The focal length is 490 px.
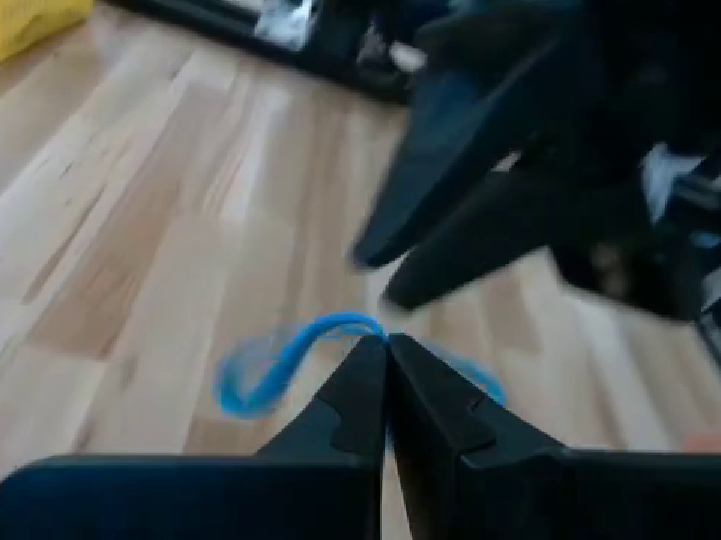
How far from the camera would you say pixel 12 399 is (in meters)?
0.198

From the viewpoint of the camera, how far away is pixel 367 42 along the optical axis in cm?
51.1

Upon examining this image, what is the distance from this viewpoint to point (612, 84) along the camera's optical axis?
0.461ft

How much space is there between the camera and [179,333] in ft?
0.816

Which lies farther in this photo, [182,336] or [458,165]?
[182,336]

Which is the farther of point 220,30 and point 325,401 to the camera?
point 220,30

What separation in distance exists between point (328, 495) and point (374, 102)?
1.721ft

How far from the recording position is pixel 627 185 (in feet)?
0.469

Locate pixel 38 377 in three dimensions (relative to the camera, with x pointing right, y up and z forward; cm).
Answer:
(-14.2, -4.7, 20.8)

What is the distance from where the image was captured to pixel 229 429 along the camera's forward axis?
8.85 inches

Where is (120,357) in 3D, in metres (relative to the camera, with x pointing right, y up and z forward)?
(-0.115, -0.042, 0.228)

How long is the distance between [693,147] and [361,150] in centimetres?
31.9

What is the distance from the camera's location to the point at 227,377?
0.796 feet

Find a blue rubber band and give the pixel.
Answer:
(289, 360)

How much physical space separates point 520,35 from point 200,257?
220 millimetres

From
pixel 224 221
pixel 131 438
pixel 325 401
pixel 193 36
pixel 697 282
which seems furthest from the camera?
pixel 193 36

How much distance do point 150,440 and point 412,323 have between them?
0.170m

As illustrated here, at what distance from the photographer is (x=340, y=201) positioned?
1.243 feet
